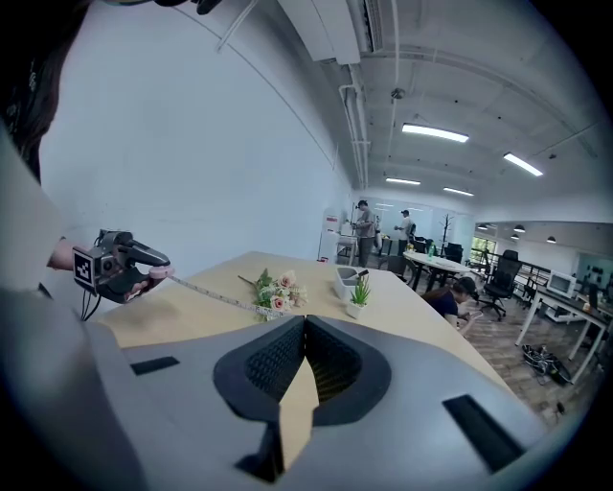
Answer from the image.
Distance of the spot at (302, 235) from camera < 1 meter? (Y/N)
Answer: N
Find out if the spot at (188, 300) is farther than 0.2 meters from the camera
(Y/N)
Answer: Y
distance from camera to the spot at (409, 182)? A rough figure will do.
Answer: The camera is 3.9 meters from the spot at (409, 182).
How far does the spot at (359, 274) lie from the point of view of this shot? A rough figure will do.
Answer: Maybe 0.5 meters.
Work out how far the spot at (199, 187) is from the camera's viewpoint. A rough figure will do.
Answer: That's 0.6 meters.
